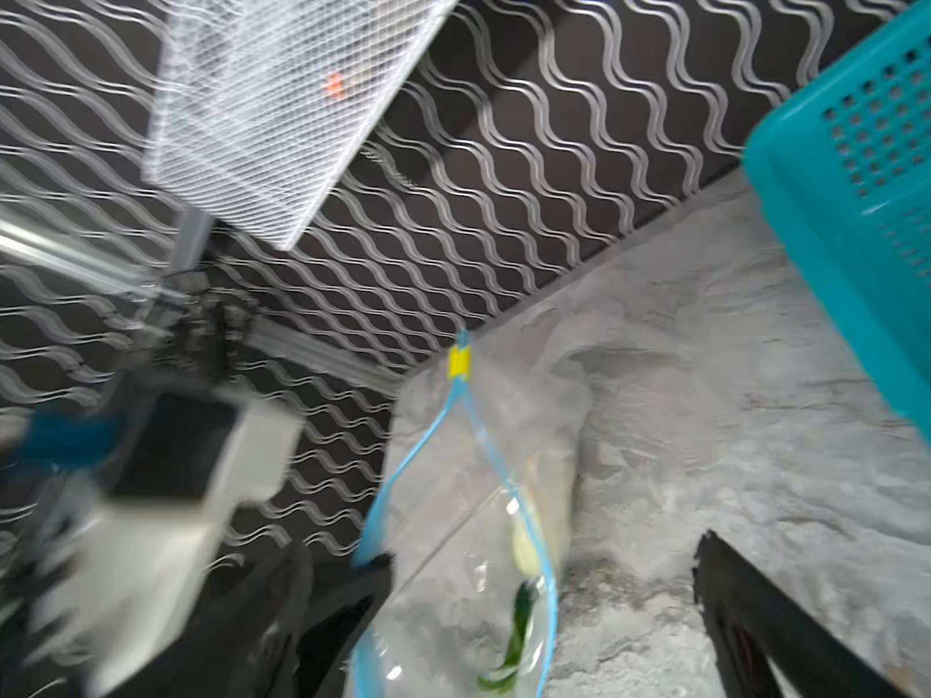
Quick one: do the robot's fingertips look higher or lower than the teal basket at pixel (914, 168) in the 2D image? lower
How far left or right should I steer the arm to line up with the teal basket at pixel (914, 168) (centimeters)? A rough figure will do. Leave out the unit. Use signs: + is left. -29
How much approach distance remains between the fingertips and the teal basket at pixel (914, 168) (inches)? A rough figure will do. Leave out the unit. 9
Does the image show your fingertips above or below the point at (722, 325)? below
